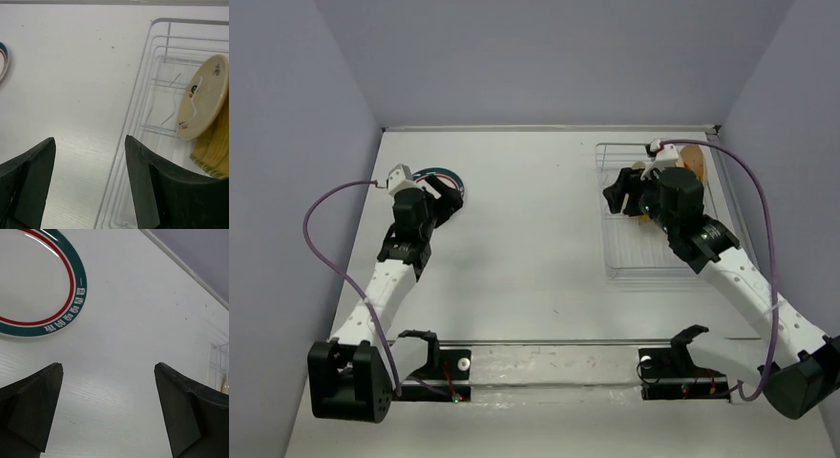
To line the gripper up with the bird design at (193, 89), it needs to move 19cm to the right.
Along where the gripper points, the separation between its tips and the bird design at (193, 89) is 18cm.
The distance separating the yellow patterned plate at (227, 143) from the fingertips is 23cm.
